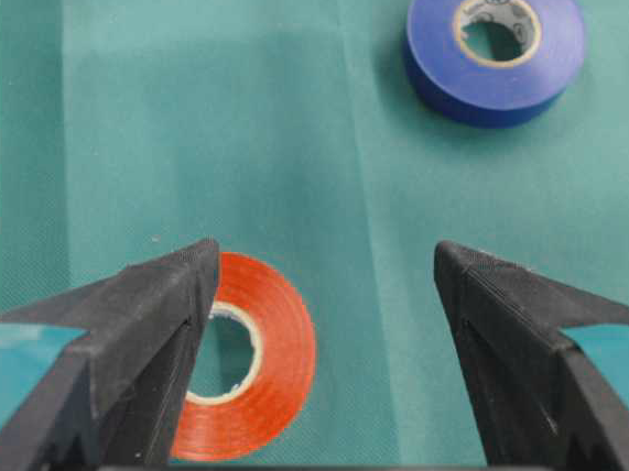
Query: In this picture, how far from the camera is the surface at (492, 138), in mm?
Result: 299 mm
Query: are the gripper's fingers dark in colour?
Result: yes, the gripper's fingers are mostly black or dark grey.
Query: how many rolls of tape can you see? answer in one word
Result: two
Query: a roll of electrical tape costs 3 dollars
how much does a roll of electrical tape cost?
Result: it costs 3 dollars.
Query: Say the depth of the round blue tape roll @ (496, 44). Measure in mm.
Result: 314 mm
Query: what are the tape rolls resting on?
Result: they're resting on a green cloth-like surface.
